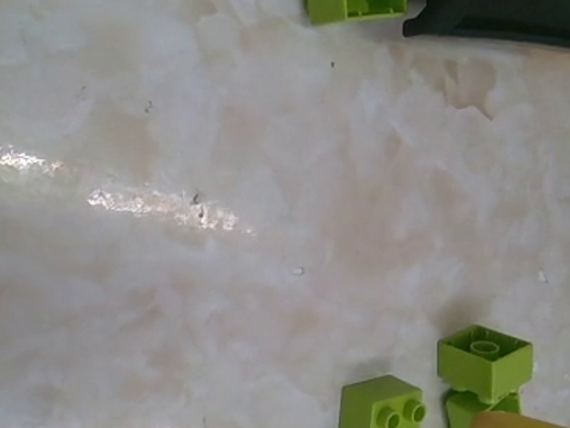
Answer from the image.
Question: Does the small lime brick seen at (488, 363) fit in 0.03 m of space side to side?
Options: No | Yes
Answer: No

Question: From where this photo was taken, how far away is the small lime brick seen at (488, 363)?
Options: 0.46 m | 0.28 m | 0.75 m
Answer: 0.28 m

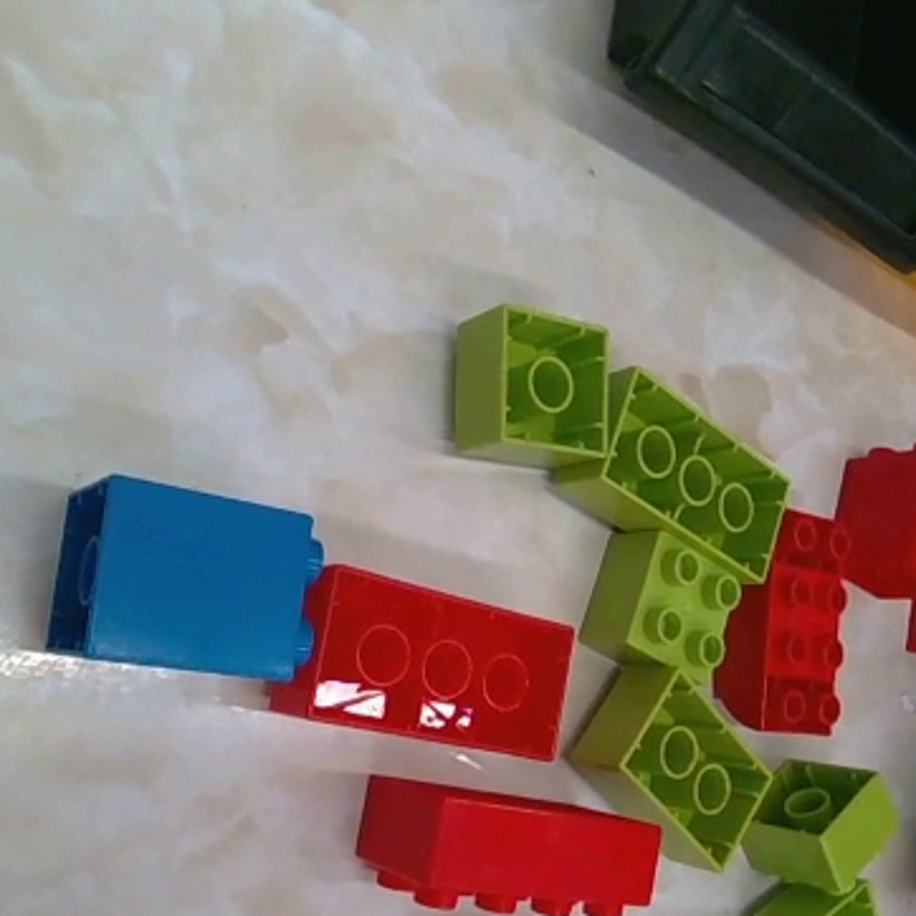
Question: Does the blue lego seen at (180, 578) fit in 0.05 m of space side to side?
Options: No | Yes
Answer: Yes

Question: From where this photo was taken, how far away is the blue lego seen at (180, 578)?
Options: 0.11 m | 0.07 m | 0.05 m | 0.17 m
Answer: 0.17 m

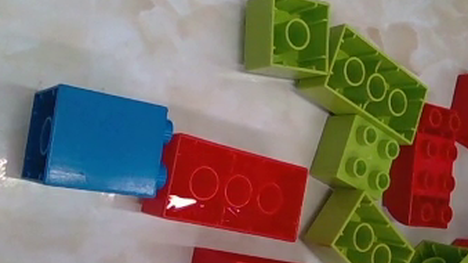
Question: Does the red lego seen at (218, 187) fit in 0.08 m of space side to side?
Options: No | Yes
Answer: Yes

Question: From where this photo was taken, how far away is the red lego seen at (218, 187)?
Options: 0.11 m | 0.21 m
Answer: 0.21 m

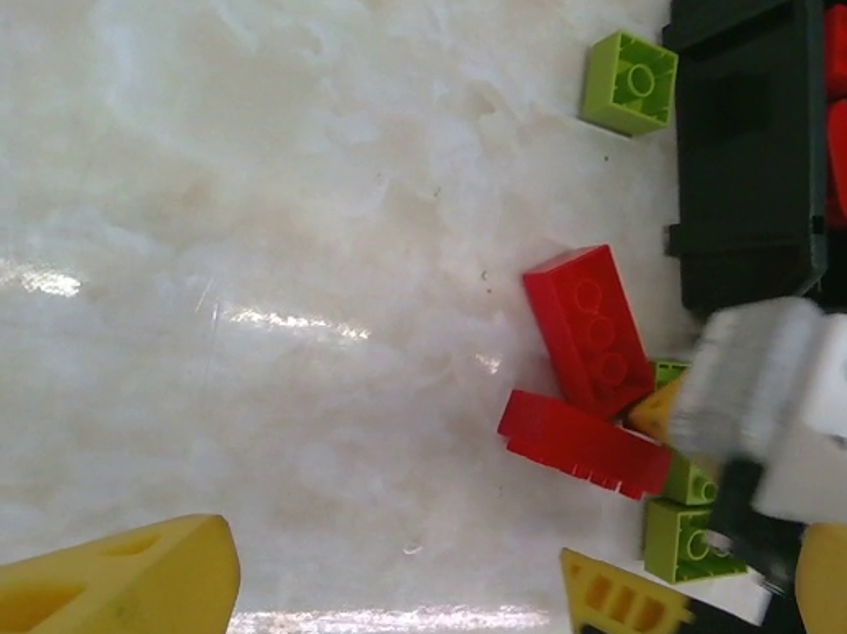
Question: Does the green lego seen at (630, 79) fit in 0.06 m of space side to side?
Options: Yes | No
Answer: Yes

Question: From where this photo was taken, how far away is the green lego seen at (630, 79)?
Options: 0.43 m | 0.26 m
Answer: 0.26 m

